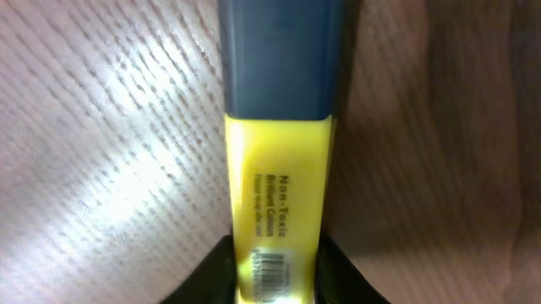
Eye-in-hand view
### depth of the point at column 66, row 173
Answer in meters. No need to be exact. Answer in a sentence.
The camera sees the point at column 66, row 173 at a depth of 0.09 m.

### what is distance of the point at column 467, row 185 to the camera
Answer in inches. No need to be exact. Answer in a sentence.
The point at column 467, row 185 appears at a camera distance of 3 in.

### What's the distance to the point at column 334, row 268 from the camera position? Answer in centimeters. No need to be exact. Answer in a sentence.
Relative to the camera, the point at column 334, row 268 sits at a depth of 7 cm.

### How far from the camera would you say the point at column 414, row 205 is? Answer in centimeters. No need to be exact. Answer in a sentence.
The point at column 414, row 205 is at a depth of 9 cm.

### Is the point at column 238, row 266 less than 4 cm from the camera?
No.

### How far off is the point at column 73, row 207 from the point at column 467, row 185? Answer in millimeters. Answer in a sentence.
The distance from the point at column 467, row 185 to the point at column 73, row 207 is 129 mm.

